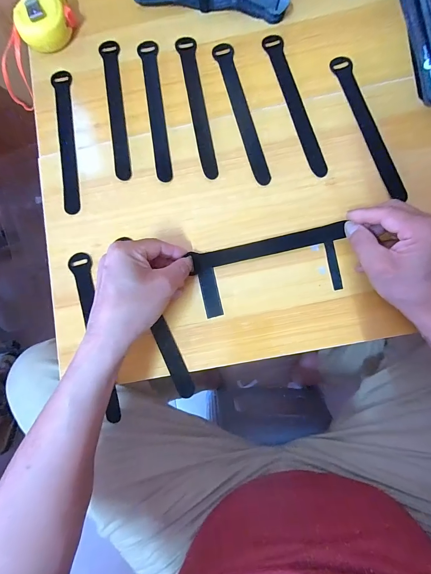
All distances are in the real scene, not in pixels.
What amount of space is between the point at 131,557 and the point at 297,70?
2.142 ft

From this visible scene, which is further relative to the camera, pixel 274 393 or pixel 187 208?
pixel 274 393

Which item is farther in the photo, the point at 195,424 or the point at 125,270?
the point at 195,424

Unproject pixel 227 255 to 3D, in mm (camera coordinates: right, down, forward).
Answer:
(14, -37, 349)

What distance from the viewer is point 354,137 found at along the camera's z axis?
351mm

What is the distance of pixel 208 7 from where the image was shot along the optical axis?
0.386m

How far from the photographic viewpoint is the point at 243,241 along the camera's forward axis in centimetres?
35.2

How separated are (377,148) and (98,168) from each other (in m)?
0.341

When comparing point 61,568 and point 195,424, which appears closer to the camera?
point 61,568

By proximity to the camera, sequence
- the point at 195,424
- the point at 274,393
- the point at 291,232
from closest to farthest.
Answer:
the point at 291,232 → the point at 195,424 → the point at 274,393

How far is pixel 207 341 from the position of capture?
0.336m

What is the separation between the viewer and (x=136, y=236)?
1.188 feet

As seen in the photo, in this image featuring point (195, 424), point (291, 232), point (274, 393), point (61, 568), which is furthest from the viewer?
point (274, 393)

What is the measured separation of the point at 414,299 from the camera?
0.277 meters

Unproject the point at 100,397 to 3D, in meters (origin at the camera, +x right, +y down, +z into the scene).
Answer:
(-0.100, 0.097, 0.259)

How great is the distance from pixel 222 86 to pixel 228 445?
501mm

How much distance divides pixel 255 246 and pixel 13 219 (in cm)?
75.5

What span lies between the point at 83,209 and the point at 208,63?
9.71 inches

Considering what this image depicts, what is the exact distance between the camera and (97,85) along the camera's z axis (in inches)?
15.21

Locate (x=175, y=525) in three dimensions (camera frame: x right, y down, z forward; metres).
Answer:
(-0.049, 0.297, 0.368)

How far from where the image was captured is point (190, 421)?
1.469ft

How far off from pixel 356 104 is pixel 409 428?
41.8 cm

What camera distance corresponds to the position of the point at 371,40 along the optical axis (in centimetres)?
37.0
